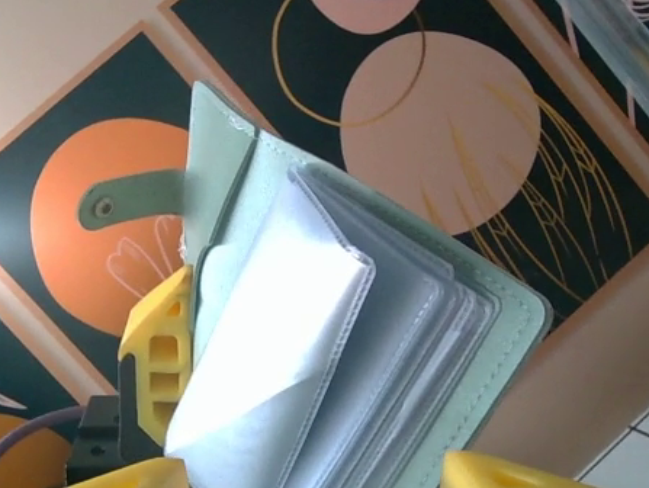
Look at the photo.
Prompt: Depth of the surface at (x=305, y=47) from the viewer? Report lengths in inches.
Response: 27.7 inches

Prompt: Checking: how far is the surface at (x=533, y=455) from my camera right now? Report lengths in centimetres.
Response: 70.8 centimetres

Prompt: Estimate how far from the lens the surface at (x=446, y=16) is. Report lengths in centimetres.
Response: 72.7 centimetres

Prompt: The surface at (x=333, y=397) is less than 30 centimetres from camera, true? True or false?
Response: true

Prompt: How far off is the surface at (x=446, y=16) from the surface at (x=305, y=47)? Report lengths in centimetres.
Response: 18.0 centimetres

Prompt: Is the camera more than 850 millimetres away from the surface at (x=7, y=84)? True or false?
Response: false

